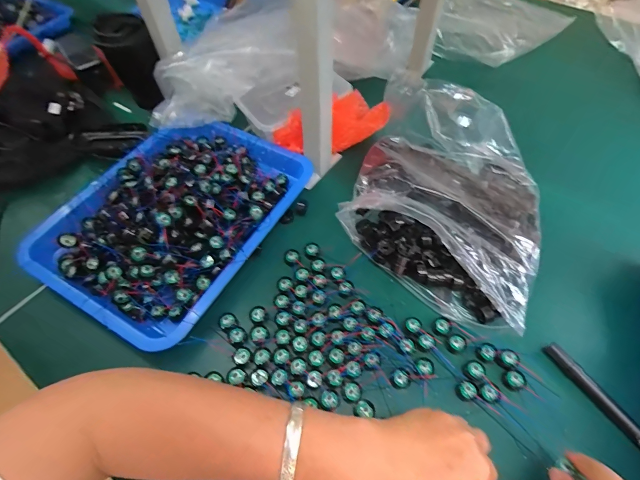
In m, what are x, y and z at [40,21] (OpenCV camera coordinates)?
(-0.531, -0.414, 0.667)

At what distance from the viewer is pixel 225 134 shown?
56.5 centimetres

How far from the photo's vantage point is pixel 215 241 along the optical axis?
43.5 centimetres

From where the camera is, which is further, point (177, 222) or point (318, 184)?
point (318, 184)

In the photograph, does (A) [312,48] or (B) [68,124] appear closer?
(A) [312,48]

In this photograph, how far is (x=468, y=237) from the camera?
423 mm

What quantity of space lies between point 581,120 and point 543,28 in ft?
0.762

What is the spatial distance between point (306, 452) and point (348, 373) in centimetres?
14.1

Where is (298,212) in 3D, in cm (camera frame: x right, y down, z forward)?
(-3.1, -4.0, 50.9)

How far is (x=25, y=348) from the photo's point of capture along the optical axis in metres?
0.477

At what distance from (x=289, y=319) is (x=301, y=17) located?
33.0cm

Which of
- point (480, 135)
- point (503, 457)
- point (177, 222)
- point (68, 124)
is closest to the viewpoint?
point (503, 457)

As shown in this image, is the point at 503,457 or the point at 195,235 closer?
the point at 503,457

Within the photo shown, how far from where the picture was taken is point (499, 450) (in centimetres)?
33.6

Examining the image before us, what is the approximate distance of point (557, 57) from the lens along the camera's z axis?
81.5 centimetres

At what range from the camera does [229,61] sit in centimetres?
51.5

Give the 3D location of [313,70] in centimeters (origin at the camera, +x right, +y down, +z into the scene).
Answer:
(-0.8, -19.5, 40.3)

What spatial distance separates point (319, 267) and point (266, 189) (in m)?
0.133

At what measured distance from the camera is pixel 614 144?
810 millimetres

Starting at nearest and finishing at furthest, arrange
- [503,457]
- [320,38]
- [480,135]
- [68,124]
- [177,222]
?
[503,457], [320,38], [177,222], [480,135], [68,124]

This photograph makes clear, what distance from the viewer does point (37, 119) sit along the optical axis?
555mm

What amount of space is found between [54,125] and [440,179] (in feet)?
2.016

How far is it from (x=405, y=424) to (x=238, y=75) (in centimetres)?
50.9
